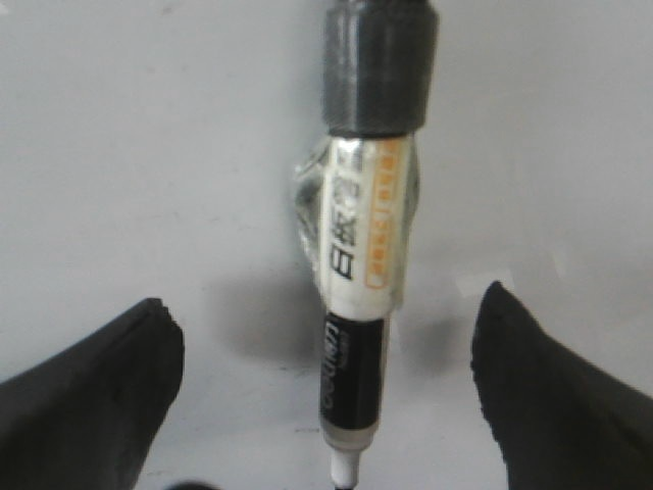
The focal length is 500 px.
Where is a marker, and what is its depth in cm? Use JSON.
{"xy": [359, 181], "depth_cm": 9.7}
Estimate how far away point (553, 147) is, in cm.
12.5
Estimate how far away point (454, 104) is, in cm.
11.7
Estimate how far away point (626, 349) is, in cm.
15.7
